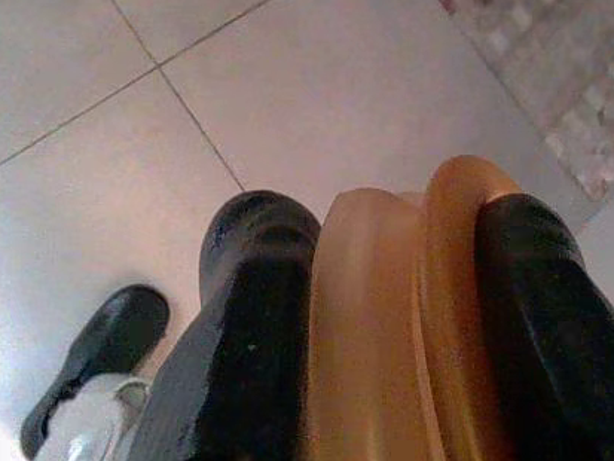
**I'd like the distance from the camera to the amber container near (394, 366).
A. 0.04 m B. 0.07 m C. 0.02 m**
B

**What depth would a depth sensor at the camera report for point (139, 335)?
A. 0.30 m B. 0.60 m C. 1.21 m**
B

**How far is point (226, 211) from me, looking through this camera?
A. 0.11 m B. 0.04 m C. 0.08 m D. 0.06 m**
A

